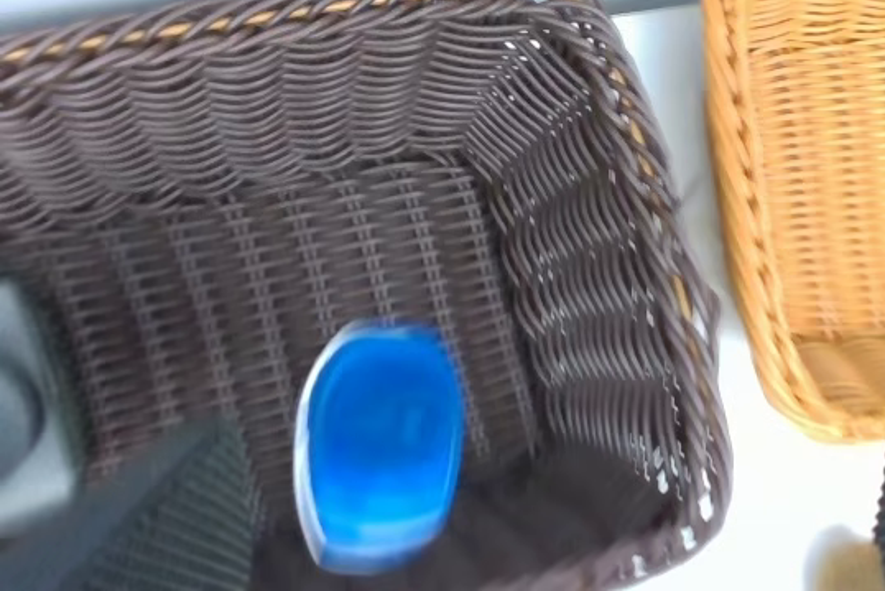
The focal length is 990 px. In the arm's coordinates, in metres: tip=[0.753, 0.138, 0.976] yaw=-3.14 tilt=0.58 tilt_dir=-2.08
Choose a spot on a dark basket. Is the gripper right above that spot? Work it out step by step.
Dark basket: pixel (239, 178)
Spot straight below the gripper: (418, 383)
Gap right in the picture ≈ -0.034 m
Gap up in the picture ≈ 0.060 m
Picture right, in the arm's axes = (cos(yaw), sin(yaw)) = (cos(-3.14), sin(-3.14)) = (-1.000, -0.002)
Picture up, in the arm's axes = (-sin(yaw), cos(yaw)) = (0.002, -1.000)
Move = gap right × picture right + gap up × picture up = -0.034 × (-1.000, -0.002) + 0.060 × (0.002, -1.000) = (0.034, -0.060) m
Goal = tip + move = (0.753, 0.138) + (0.034, -0.060) = (0.787, 0.078) m
Length of the move = √(0.034² + (-0.060)²) = 0.069 m
Lined up (within 0.02 m)? 0.069 ≥ 0.02, so no
